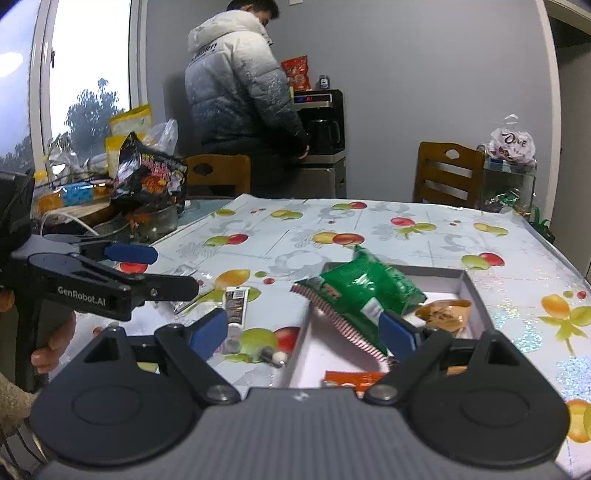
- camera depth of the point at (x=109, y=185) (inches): 25.8
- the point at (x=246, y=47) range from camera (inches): 30.2
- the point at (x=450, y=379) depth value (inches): 2.2
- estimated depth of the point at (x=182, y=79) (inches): 42.9
